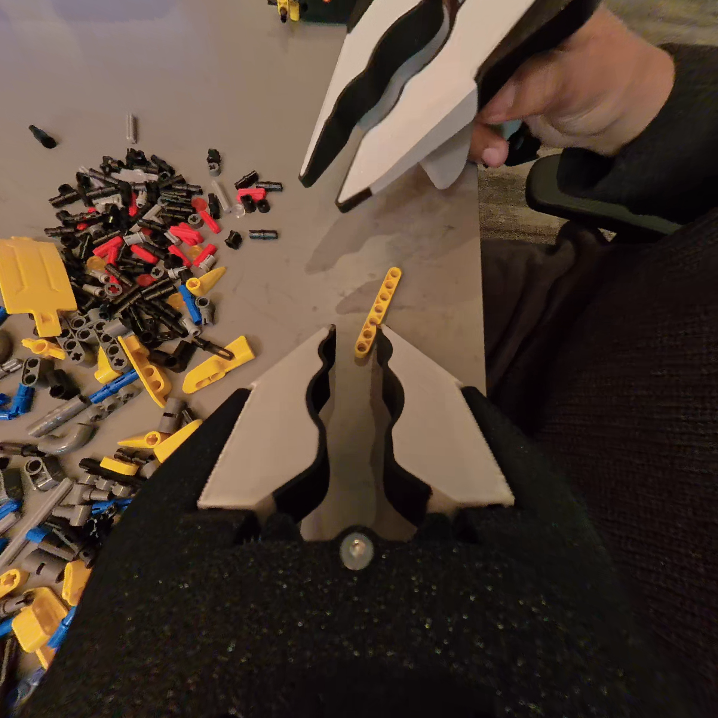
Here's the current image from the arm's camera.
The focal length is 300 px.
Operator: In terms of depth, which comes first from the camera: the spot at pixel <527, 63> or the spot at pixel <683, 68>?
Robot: The spot at pixel <527, 63>
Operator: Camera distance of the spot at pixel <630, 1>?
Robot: Approx. 156.8 cm
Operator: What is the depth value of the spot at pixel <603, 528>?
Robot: Approx. 16.0 cm
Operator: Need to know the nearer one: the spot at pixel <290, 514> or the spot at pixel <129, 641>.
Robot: The spot at pixel <129, 641>
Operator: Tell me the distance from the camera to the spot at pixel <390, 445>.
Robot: Approx. 7.6 cm
